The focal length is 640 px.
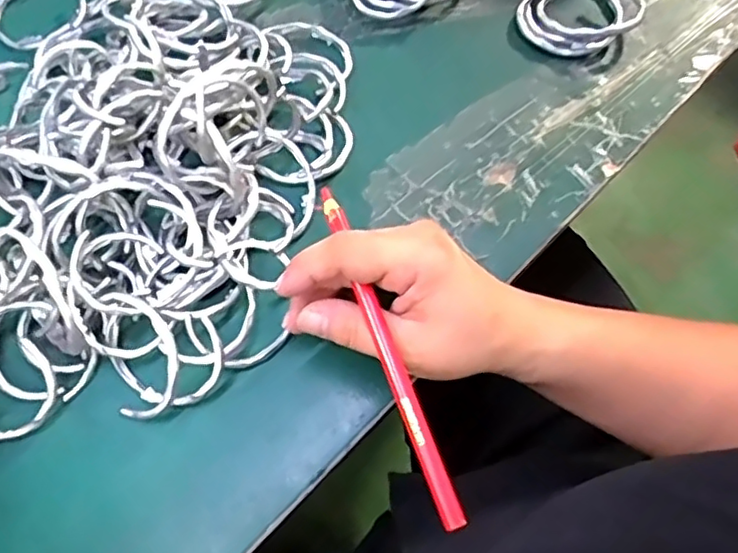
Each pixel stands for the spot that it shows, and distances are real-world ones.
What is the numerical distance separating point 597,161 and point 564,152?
21mm

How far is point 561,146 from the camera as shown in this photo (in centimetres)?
40.0

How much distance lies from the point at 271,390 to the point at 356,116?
0.179 metres

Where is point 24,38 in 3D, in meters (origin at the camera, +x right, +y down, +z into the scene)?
(-0.230, -0.159, 0.421)

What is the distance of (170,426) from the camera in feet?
1.080

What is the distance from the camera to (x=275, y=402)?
337 millimetres

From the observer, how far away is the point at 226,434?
0.330m

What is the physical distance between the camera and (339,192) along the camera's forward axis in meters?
0.387

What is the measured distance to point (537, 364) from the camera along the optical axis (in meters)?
0.309

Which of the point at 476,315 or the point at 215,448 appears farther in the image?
the point at 215,448

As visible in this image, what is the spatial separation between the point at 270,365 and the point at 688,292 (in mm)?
1114

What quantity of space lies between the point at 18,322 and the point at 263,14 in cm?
25.5

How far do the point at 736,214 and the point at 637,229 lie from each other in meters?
0.199

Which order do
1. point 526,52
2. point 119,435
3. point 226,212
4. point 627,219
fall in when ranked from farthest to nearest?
point 627,219 → point 526,52 → point 226,212 → point 119,435

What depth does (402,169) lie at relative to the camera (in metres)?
0.390

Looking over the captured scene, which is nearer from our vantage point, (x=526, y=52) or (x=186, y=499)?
(x=186, y=499)

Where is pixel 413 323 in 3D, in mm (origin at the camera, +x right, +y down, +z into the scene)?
(20, 22, 294)

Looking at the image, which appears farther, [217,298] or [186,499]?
[217,298]

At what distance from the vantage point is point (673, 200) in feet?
4.023

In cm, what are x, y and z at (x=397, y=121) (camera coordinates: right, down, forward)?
(1.8, -10.0, 41.0)

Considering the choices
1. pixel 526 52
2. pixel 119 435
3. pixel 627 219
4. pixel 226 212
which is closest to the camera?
pixel 119 435

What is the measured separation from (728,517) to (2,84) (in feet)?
1.485

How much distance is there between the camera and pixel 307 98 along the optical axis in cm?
40.5
